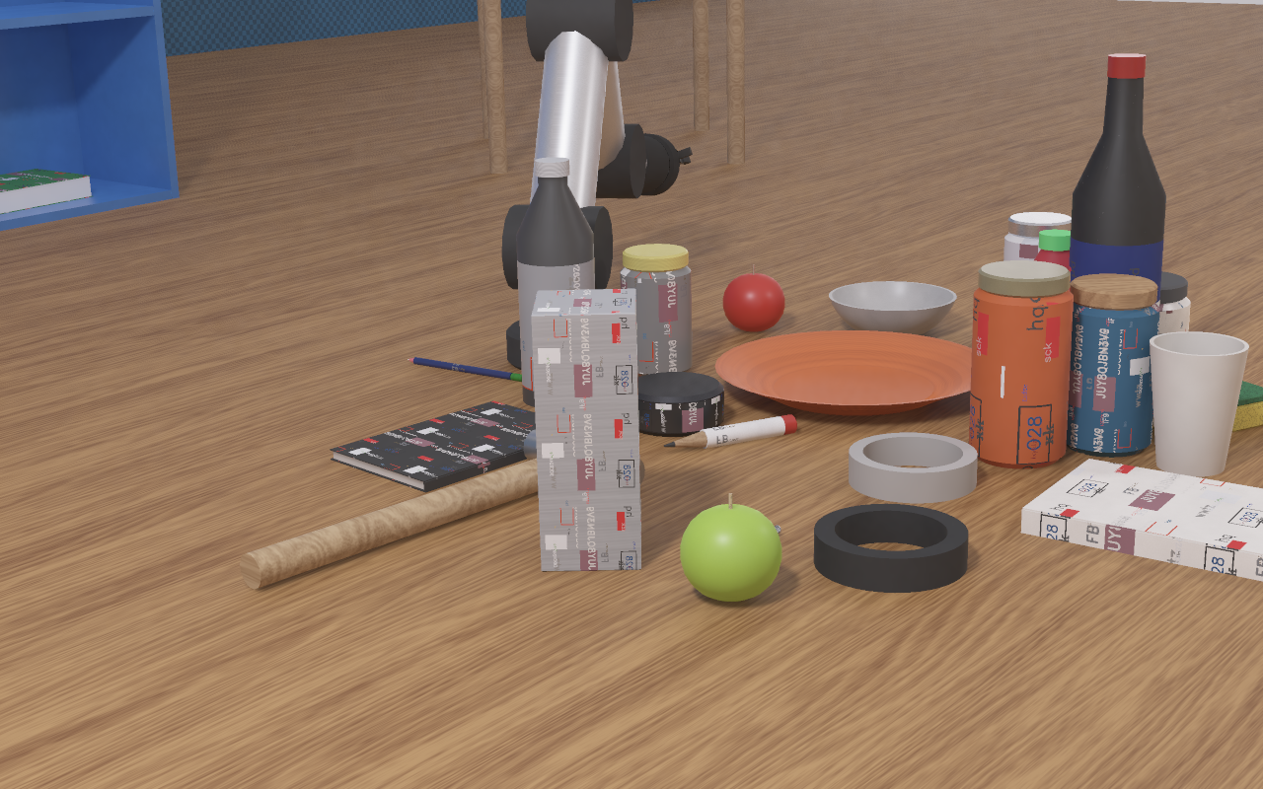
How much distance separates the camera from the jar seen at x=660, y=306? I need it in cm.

162

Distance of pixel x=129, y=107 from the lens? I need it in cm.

265

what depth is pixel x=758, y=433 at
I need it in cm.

146

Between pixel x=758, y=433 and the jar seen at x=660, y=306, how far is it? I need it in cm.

21

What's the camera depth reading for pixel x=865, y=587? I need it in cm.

116

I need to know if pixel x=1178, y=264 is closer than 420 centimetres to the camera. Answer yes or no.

Yes

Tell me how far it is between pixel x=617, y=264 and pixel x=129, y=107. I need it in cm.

94

